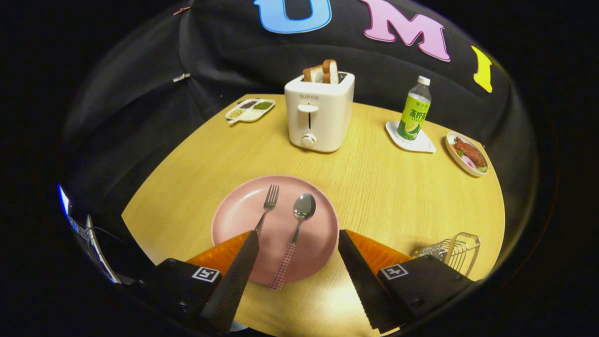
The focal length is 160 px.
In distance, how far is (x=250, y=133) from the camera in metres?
0.450

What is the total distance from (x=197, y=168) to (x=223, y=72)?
2.085ft

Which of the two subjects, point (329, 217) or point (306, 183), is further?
point (306, 183)

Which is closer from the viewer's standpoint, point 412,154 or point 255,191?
point 255,191

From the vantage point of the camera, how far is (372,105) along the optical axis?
0.577 metres

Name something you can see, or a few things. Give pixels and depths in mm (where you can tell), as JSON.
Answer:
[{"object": "pink plate", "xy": [236, 211], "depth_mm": 261}, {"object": "white coaster", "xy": [415, 143], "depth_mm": 359}, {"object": "bottle", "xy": [414, 112], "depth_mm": 300}, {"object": "wire cutlery holder", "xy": [453, 251]}, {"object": "white toaster", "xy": [319, 117], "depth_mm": 298}, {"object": "small divided dish", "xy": [251, 110], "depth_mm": 543}]

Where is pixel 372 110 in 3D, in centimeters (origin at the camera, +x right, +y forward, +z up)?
(26.2, 51.3, 23.8)

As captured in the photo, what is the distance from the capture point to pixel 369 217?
0.247 metres

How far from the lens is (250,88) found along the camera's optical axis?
69.2 centimetres

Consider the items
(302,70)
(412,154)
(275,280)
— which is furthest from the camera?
(302,70)

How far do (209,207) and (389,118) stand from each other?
23.09 inches

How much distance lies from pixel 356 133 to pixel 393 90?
0.327m

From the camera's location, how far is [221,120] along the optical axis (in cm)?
53.4

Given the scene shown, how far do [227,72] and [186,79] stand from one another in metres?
0.258

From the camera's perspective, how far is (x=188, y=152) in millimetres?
412

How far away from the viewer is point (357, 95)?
1.865 ft

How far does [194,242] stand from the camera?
227 millimetres

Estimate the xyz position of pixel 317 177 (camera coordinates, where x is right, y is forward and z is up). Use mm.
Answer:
(35, 319, -21)
